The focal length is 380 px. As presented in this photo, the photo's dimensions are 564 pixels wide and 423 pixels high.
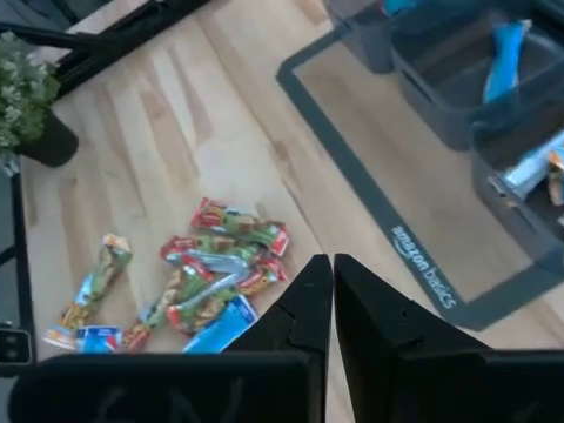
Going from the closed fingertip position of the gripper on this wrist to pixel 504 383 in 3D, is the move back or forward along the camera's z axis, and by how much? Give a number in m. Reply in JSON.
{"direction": "back", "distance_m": 0.074}

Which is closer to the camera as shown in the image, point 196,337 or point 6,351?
point 196,337

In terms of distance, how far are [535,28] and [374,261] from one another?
33.0 centimetres

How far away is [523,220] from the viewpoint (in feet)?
1.011

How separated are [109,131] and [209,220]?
0.276m

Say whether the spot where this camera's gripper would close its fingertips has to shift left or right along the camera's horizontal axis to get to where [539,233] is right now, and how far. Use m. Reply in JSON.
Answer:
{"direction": "right", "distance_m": 0.185}

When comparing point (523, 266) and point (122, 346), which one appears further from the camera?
point (122, 346)

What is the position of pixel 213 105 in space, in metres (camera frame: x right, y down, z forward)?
(-0.097, -0.152, 0.550)

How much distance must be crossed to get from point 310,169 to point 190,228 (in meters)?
0.162

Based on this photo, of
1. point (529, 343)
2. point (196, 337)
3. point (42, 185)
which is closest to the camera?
point (529, 343)

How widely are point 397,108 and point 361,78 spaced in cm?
7.1

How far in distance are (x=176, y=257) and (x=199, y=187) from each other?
4.00 inches

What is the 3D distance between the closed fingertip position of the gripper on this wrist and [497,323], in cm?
28.2

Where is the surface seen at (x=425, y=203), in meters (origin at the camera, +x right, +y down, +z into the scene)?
(0.148, -0.008, 0.385)

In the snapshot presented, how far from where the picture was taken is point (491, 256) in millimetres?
342

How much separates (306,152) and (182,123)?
20.3 cm

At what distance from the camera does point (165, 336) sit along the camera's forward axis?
422 millimetres

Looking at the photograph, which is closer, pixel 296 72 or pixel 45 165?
pixel 296 72

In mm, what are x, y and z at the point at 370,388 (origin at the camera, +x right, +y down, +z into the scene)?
(17, 34, 73)

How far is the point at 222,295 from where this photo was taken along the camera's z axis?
0.396m

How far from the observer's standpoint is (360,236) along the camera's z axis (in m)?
0.395

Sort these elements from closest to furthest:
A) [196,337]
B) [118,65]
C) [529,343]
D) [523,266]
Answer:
[529,343]
[523,266]
[196,337]
[118,65]

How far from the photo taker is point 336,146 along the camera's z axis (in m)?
0.451

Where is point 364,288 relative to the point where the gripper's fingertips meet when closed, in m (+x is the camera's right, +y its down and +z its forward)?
(0.002, -0.001, -0.027)

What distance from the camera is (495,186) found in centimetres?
31.8

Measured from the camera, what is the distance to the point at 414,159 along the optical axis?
410 millimetres

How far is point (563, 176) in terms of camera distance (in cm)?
31.8
